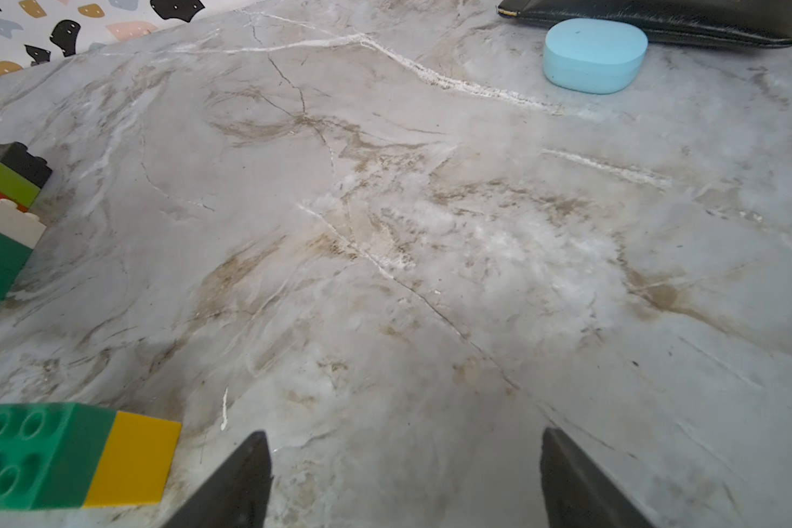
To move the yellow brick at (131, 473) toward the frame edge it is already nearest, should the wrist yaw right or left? Right
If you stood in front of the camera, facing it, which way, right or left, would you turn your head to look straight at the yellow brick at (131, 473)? Right
